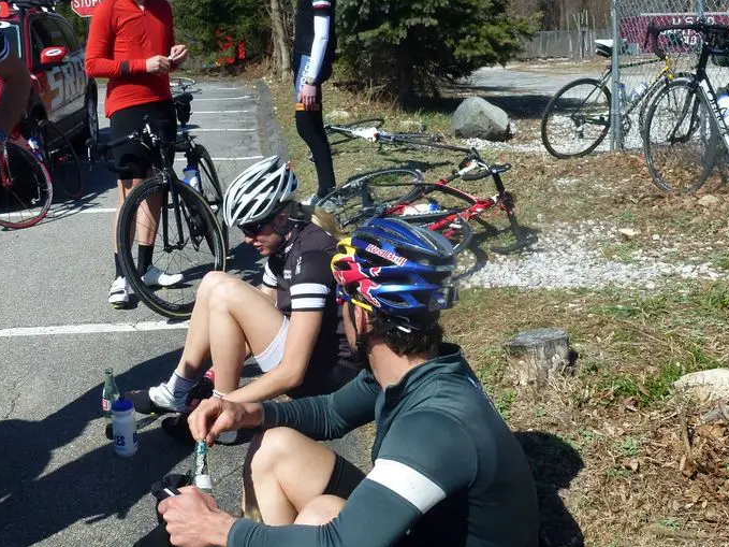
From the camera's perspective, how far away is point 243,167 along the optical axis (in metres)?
10.5

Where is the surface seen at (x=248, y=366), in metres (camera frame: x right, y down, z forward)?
(-0.63, 0.51, 4.79)

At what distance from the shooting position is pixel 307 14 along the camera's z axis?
6.90 metres

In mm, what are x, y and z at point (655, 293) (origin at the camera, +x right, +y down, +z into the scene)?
(1557, 108, 4854)

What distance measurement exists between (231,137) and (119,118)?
7846 millimetres

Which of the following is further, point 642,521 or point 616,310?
point 616,310

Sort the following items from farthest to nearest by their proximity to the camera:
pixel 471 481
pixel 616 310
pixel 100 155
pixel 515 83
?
pixel 515 83, pixel 100 155, pixel 616 310, pixel 471 481

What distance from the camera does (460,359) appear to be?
2.37m

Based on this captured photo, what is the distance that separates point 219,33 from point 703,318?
28.5 metres

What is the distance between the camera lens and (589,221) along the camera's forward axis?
6650mm

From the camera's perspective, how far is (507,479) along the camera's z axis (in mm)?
2217

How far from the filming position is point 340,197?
6.91m

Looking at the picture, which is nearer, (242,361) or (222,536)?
(222,536)

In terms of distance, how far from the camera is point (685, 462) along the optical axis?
10.3 feet

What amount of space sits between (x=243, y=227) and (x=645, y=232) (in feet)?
11.5

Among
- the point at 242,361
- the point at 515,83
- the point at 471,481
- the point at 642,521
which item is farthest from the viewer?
the point at 515,83

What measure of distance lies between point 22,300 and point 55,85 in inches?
195

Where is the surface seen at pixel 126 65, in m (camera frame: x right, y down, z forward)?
(-1.56, -1.36, 5.64)

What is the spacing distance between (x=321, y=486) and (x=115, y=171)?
382 cm

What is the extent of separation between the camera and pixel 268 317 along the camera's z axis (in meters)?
3.68

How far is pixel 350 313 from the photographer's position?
7.85ft

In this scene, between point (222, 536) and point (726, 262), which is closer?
point (222, 536)

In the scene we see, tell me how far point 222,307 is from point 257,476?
4.22ft
